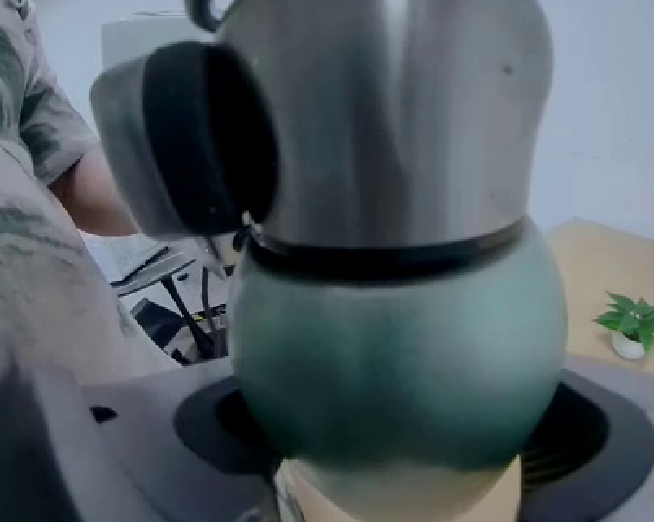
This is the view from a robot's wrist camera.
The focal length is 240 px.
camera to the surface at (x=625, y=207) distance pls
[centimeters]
39cm.
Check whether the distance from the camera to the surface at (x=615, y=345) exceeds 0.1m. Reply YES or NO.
YES.
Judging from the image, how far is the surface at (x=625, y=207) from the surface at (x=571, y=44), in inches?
About 24in apart.
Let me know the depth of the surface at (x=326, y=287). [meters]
Roughly 0.08m from the viewpoint.
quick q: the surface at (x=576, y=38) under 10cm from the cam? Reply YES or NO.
NO.
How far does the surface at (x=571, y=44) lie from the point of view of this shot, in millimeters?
I'd say 352mm.
